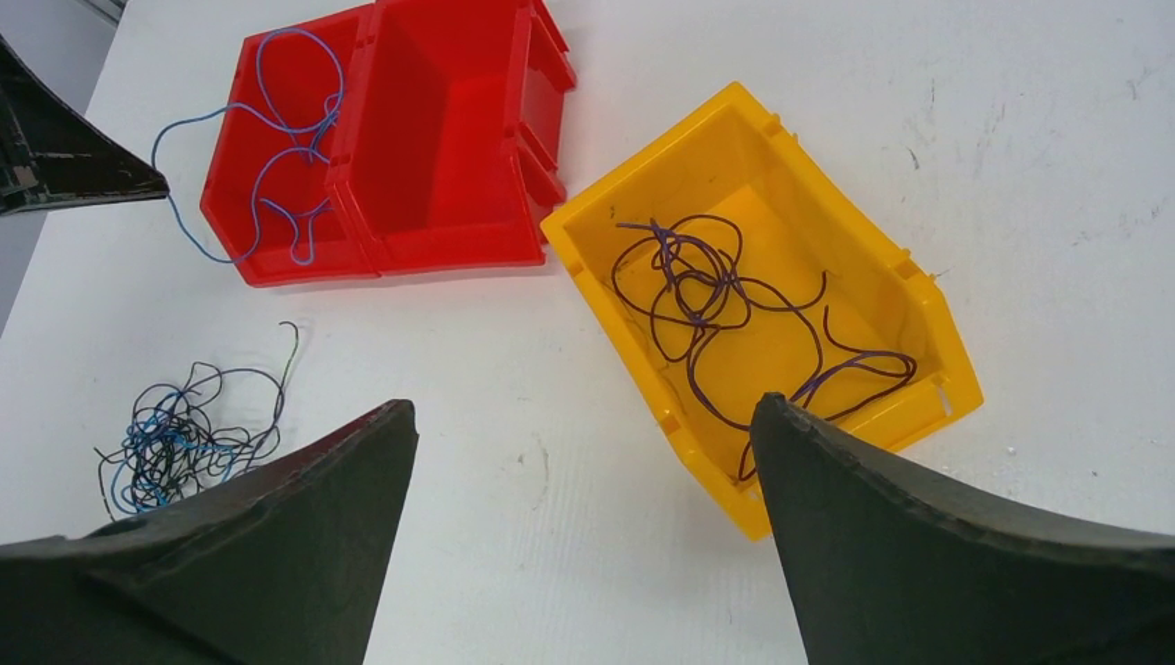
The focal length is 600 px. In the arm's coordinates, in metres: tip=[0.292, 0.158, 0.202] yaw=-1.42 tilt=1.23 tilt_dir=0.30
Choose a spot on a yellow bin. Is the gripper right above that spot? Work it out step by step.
Yellow bin: pixel (728, 166)
Where the gripper would land: (684, 459)
Offset right in the picture ≈ 0.022 m
Offset up in the picture ≈ 0.160 m
Picture right, in the arm's axes = (cos(yaw), sin(yaw)) = (cos(-1.42), sin(-1.42)) = (0.150, -0.989)
Picture up, in the arm's axes = (-sin(yaw), cos(yaw)) = (0.989, 0.150)
Move = offset right × picture right + offset up × picture up = 0.022 × (0.150, -0.989) + 0.160 × (0.989, 0.150) = (0.162, 0.002) m
New position = tip + move = (0.292, 0.158) + (0.162, 0.002) = (0.454, 0.160) m
Distance to move = √(0.162² + 0.002²) = 0.162 m
Lined up (within 0.02 m)? 0.162 ≥ 0.02, so no
